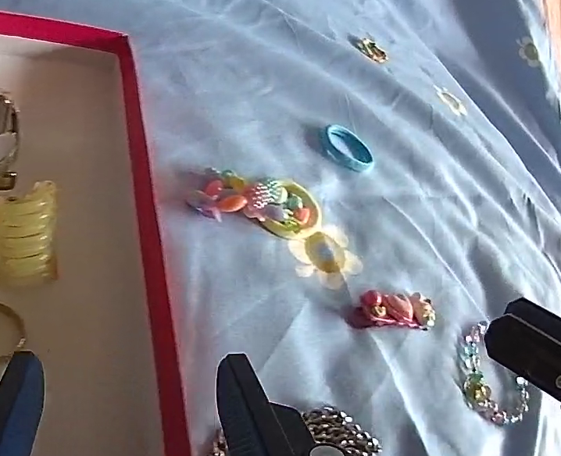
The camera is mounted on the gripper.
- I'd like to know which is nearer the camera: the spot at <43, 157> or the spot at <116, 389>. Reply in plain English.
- The spot at <116, 389> is closer to the camera.
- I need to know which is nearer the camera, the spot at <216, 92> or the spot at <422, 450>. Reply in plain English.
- Pretty sure it's the spot at <422, 450>.
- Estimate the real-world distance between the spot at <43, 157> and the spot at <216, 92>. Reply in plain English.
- I'd say 12.7 centimetres.
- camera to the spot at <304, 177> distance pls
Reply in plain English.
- About 28.8 centimetres from the camera.
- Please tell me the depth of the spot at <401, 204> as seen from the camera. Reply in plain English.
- 32.2 centimetres from the camera.
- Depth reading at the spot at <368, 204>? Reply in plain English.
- 30.4 centimetres from the camera.
